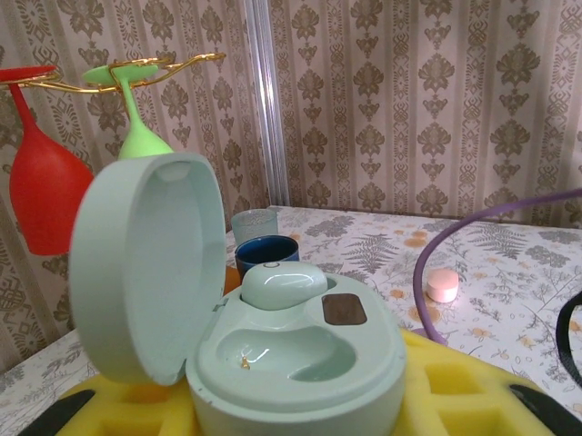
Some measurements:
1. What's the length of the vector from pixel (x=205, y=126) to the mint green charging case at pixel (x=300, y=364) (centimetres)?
73.2 centimetres
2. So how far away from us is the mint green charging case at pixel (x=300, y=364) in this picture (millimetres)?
63 millimetres
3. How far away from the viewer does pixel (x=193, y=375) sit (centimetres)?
5.8 centimetres
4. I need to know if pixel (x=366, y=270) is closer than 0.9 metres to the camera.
Yes
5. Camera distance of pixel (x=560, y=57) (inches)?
24.1 inches
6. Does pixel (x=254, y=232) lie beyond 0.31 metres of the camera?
Yes
